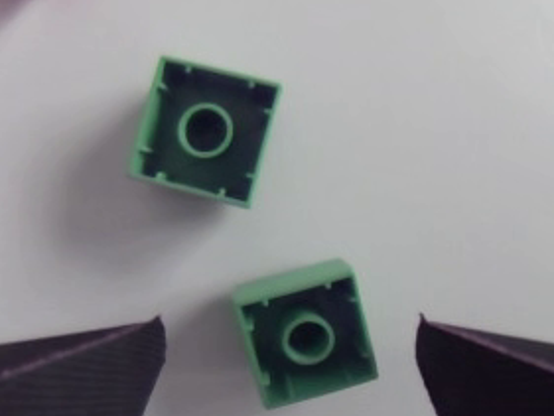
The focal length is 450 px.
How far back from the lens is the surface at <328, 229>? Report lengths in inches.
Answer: Somewhere near 5.2 in.
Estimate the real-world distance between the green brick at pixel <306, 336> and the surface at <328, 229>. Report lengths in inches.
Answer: They're about 1.3 in apart.
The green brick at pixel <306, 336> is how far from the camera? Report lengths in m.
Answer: It's roughly 0.118 m from the lens.
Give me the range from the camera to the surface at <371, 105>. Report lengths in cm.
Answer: Close to 13.0 cm.
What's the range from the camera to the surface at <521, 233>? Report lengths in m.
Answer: It's 0.135 m away.
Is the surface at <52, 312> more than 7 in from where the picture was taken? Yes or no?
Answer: No
